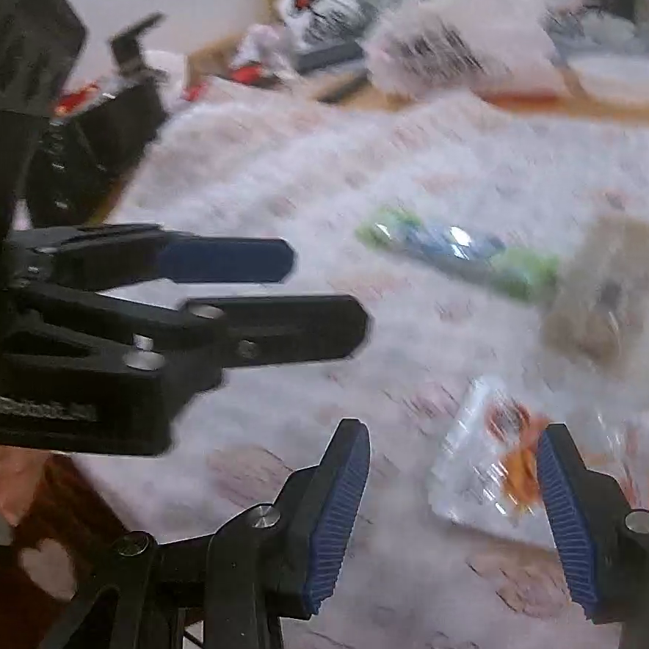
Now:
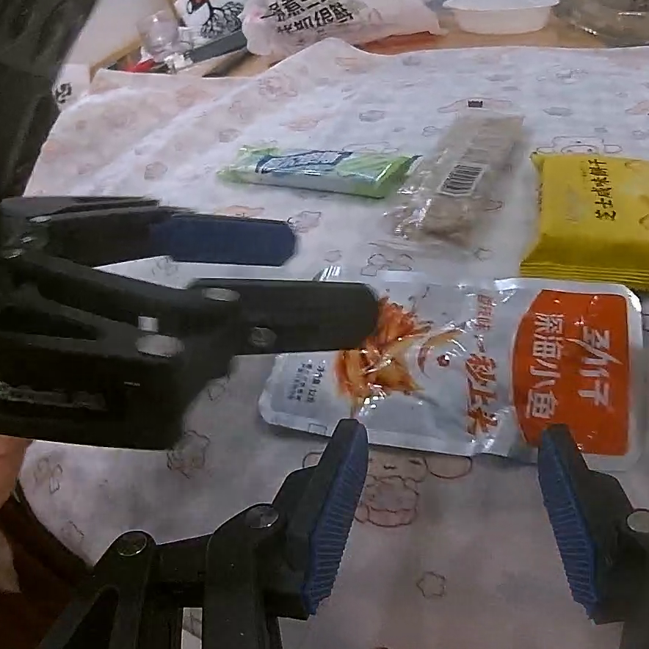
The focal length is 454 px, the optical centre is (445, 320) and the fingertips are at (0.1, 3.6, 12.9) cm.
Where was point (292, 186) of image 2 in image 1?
[437, 263]
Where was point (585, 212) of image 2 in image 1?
out of view
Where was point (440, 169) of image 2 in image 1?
[590, 279]
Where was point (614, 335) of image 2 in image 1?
out of view
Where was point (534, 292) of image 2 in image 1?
out of view
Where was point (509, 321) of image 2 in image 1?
out of view
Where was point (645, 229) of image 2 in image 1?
out of view
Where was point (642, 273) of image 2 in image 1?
out of view
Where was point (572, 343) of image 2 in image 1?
out of view
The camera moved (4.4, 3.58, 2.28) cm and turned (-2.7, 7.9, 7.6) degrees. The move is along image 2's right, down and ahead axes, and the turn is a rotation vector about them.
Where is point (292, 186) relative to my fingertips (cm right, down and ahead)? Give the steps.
Same point in image 1: (437, 263)
Lens distortion: too large to triangulate
Estimated depth ≈ 25.3 cm
Right of the camera ≈ -9.2 cm
Down from the camera ≈ -8.1 cm
Offset = (right, down, depth) − fingertips = (-9.2, -8.1, 25.3) − (0.1, 3.6, 12.9) = (-9.3, -11.7, 12.4) cm
Between the fingers? no
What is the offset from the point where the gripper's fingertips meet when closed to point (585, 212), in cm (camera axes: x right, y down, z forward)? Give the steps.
Same point in image 1: out of view, so can't triangulate
Estimated depth ≈ 17.7 cm
Right of the camera ≈ 5.8 cm
Down from the camera ≈ -4.4 cm
Offset = (right, down, depth) − fingertips = (5.8, -4.4, 17.7) − (0.1, 3.6, 12.9) = (5.7, -8.0, 4.8) cm
Between the fingers? no
